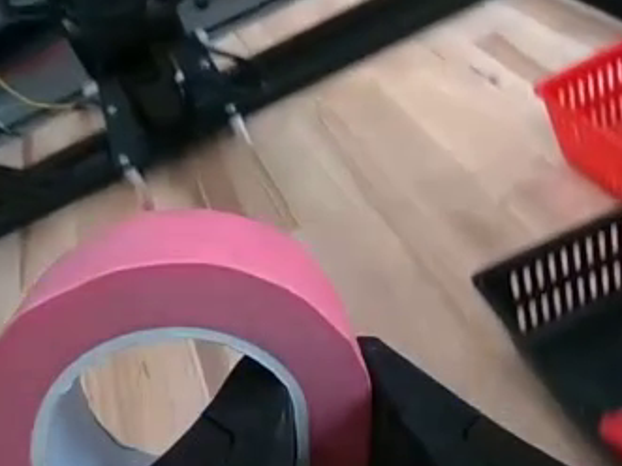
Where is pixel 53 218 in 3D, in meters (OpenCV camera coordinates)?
(-0.240, -0.013, 0.553)

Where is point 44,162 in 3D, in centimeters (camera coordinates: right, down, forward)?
(-26.8, -7.1, 59.6)

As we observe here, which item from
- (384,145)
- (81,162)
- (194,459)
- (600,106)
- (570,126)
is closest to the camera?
(194,459)

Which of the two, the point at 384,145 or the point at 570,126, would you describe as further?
the point at 384,145

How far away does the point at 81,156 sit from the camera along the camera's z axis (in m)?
0.589

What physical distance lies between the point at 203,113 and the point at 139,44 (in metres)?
0.081

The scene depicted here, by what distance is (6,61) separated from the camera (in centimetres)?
88.9

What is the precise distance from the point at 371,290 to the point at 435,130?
15.8 centimetres

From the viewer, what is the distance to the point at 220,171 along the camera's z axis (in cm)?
52.4

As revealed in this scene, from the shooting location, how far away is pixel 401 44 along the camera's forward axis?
0.580 meters

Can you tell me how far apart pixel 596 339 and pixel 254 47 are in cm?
47.1

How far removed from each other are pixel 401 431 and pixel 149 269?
37mm

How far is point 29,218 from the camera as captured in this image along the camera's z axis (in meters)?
0.560

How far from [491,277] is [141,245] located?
0.798ft

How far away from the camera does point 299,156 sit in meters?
0.506

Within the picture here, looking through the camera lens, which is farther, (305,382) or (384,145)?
(384,145)

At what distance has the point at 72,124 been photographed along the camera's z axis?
66.5cm

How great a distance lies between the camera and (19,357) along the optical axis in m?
0.080

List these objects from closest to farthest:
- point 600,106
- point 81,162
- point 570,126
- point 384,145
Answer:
point 570,126 < point 600,106 < point 384,145 < point 81,162

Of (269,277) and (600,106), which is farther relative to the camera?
(600,106)

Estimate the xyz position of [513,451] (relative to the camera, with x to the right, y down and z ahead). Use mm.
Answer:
(22, 24, 66)

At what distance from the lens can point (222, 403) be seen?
77mm

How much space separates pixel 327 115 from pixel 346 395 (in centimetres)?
46.7
